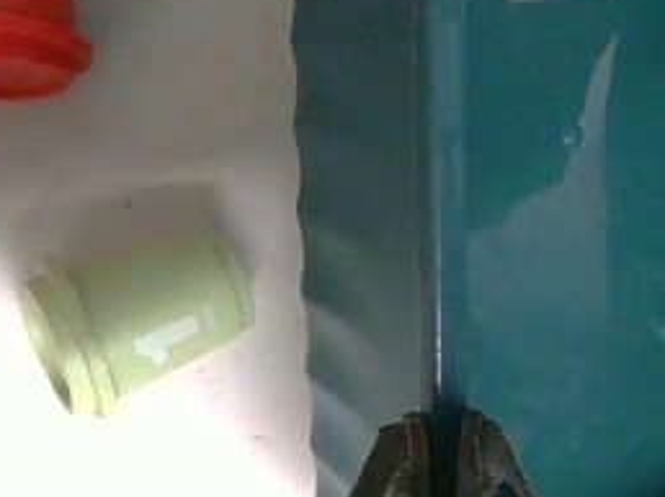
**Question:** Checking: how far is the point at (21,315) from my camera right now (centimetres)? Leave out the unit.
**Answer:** 22.9

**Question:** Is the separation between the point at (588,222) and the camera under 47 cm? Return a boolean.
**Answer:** true

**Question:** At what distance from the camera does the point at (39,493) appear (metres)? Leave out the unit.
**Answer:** 0.231

